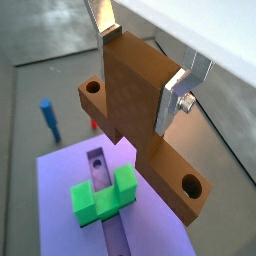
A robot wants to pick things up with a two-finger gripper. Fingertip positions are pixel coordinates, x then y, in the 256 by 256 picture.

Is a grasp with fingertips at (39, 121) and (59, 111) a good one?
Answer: Yes

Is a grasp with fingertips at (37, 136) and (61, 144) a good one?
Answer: No

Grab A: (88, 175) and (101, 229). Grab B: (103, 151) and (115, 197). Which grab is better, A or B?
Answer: A

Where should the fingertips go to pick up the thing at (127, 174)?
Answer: [[110, 164], [117, 221]]

